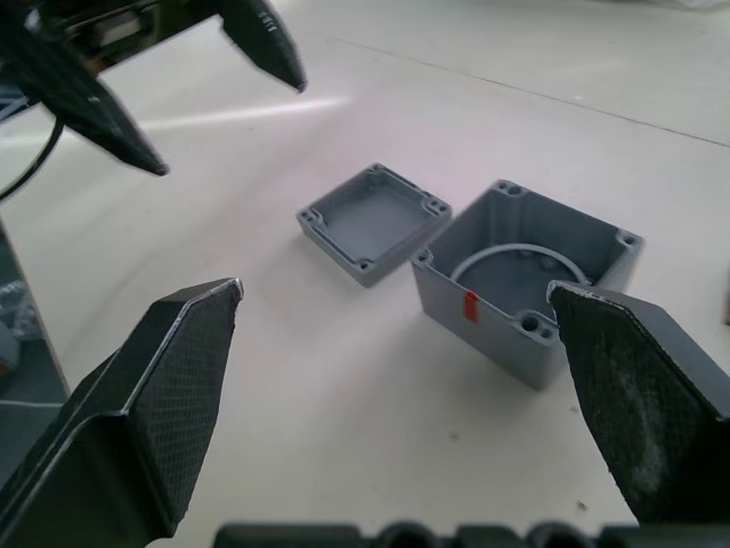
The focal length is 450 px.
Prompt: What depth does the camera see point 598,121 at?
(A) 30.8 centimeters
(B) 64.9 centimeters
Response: A

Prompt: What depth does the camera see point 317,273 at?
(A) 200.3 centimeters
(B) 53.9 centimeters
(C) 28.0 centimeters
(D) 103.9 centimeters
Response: C

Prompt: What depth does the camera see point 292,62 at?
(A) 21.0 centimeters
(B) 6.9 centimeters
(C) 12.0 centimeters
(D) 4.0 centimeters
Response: A

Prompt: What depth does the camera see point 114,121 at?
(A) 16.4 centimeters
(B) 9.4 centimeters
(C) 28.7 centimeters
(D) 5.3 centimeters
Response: A

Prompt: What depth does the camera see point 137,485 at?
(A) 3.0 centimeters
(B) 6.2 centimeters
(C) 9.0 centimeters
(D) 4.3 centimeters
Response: B

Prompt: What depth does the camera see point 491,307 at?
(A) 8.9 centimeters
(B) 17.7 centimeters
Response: B

